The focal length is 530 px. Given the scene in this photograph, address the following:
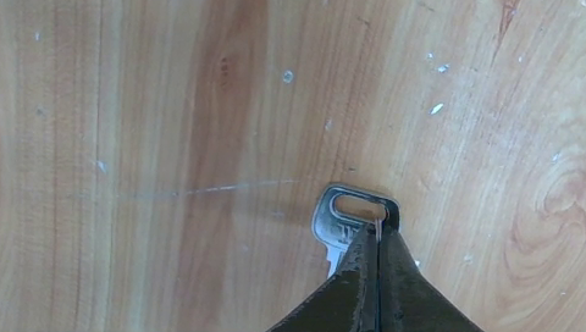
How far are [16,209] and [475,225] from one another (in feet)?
0.43

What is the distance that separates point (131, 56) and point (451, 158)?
0.09m

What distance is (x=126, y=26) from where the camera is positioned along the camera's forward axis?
0.14m

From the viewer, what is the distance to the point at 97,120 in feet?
0.49

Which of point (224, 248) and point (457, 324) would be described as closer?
point (457, 324)

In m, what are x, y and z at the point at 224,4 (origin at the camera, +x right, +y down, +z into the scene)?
(-0.016, -0.039, 0.134)

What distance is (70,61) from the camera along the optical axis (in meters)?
0.14

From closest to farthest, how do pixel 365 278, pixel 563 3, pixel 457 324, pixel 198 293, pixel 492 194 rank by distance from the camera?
pixel 457 324 → pixel 365 278 → pixel 563 3 → pixel 492 194 → pixel 198 293

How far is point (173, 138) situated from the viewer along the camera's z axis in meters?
0.15

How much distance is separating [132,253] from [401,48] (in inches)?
3.82

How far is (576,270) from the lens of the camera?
15.3cm

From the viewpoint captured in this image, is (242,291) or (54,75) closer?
(54,75)

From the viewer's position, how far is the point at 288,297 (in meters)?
0.17

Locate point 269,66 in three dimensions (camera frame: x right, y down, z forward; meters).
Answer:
(-0.005, -0.025, 0.139)

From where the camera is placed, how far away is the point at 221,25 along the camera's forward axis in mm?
136

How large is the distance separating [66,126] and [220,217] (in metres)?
0.05

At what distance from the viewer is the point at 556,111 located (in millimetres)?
135
